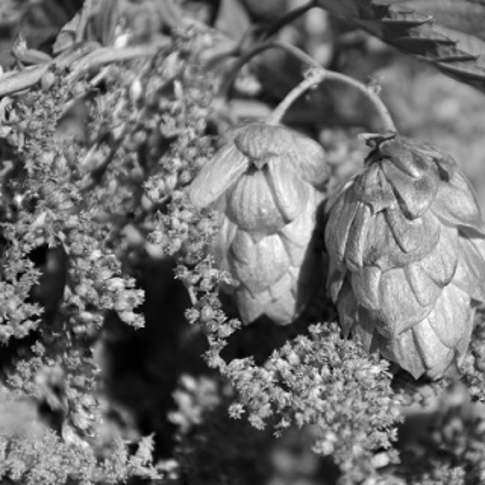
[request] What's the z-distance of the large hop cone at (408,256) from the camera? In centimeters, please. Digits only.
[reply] 23.8
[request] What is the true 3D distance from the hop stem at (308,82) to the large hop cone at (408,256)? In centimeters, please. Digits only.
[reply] 3.7
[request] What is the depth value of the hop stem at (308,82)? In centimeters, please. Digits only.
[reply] 25.8
